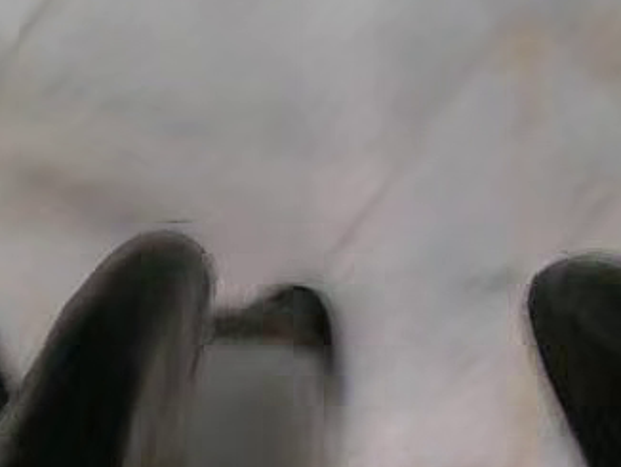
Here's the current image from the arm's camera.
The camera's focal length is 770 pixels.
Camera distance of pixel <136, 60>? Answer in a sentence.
The estimated depth of pixel <136, 60> from the camera is 25.0 inches.
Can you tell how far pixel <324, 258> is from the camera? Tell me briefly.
Pixel <324, 258> is at a depth of 24.4 inches.
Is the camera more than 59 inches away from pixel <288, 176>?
no
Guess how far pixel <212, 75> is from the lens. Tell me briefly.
The image puts pixel <212, 75> at a depth of 24.8 inches.
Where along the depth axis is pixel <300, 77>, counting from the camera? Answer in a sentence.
From the viewpoint of this photo, pixel <300, 77> is 24.7 inches away.
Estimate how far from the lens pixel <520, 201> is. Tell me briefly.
The image puts pixel <520, 201> at a depth of 24.1 inches.
